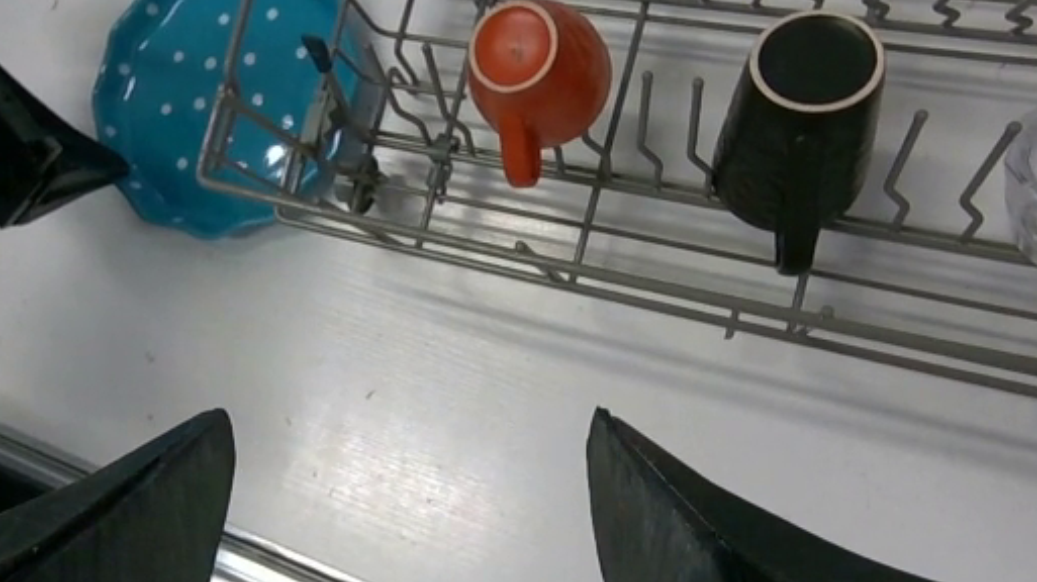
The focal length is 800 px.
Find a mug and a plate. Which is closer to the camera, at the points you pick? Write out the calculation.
Mug: at (793, 148), depth ~ 32.1 cm
Plate: at (164, 55), depth ~ 54.7 cm
Compare the depths: 32.1 < 54.7
Answer: mug
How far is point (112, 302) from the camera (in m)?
0.558
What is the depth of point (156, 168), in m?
0.541
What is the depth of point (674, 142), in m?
0.447
